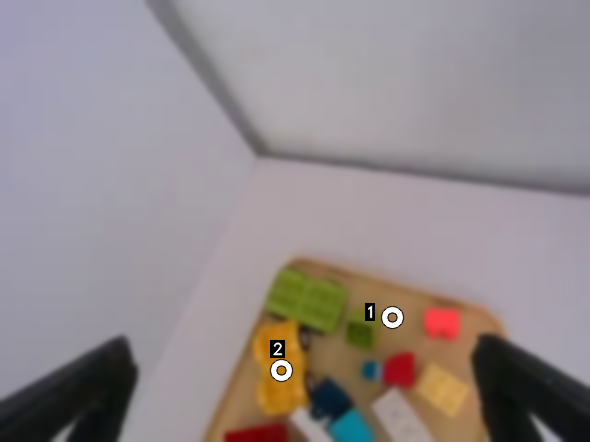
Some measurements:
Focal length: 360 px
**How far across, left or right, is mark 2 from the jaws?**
Left by 24 mm

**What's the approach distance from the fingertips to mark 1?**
247 mm

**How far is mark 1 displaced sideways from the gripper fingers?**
Right by 100 mm

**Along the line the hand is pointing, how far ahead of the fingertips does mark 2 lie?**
216 mm

